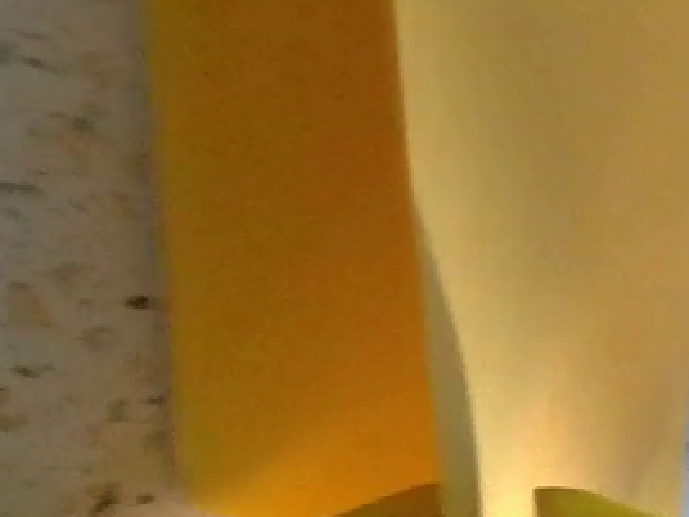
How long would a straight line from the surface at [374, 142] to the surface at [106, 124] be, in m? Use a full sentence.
The actual distance between the surface at [374, 142] and the surface at [106, 124] is close to 0.025 m.

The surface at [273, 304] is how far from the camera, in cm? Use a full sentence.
The z-distance from the camera to the surface at [273, 304] is 9.8 cm.

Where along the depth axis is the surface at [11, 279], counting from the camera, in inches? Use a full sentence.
The estimated depth of the surface at [11, 279] from the camera is 3.3 in.

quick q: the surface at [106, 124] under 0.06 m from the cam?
nope

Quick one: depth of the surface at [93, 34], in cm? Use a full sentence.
The surface at [93, 34] sits 8.1 cm from the camera.

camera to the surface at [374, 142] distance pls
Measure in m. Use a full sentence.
In this image, the depth of the surface at [374, 142] is roughly 0.096 m.

